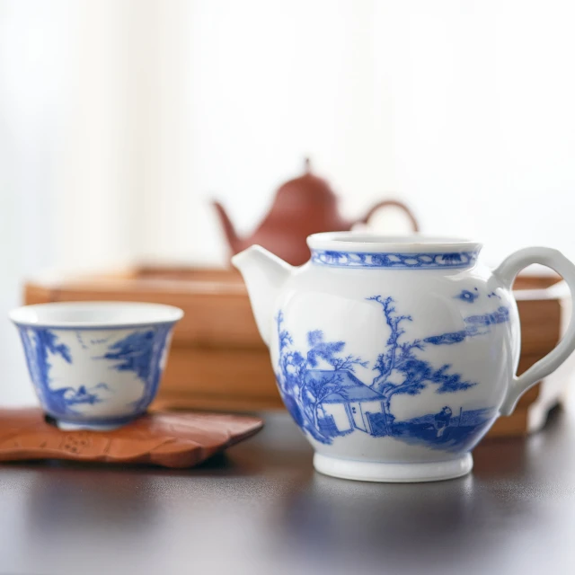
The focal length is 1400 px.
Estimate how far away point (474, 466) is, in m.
0.619
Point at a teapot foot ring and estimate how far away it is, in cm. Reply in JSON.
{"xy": [393, 469], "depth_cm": 58.8}
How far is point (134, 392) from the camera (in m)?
0.623
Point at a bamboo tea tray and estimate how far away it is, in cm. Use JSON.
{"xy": [241, 351], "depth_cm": 70.5}
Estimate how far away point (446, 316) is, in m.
0.568
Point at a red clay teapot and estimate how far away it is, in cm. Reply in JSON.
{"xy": [300, 217], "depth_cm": 74.3}
